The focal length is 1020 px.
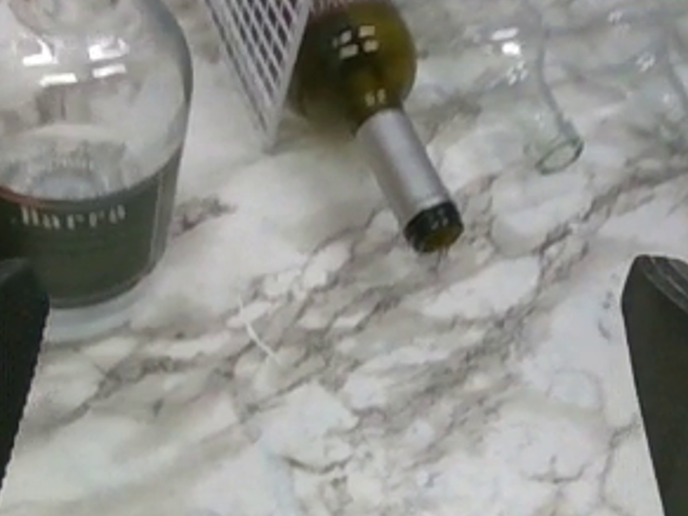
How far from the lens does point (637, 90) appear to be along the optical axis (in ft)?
2.09

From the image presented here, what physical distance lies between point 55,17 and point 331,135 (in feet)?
0.78

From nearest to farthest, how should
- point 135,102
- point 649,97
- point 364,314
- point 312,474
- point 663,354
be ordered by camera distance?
point 663,354, point 135,102, point 312,474, point 364,314, point 649,97

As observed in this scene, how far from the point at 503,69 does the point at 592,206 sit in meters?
0.11

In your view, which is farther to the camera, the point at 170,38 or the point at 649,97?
the point at 649,97

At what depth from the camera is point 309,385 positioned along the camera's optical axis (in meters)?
0.48

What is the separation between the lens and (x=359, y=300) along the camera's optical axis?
0.51m

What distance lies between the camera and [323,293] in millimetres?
505

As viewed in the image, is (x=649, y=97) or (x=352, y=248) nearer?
(x=352, y=248)

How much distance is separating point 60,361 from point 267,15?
19.0 centimetres

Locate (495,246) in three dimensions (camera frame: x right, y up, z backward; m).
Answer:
(0.081, 0.007, -0.545)

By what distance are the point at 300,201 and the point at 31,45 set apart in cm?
20.8

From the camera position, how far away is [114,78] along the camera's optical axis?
0.36m

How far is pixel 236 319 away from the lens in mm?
487

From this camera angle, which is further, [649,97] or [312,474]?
[649,97]

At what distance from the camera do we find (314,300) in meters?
0.50

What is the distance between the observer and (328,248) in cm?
51.9

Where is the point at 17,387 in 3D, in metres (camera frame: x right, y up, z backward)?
(-0.044, -0.017, -0.143)

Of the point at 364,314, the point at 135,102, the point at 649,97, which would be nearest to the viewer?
the point at 135,102

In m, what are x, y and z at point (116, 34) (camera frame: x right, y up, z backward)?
(-0.080, 0.079, -0.356)

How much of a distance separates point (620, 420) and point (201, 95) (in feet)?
0.91

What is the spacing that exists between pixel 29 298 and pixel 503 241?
0.42 meters

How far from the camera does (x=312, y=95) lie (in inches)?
20.08
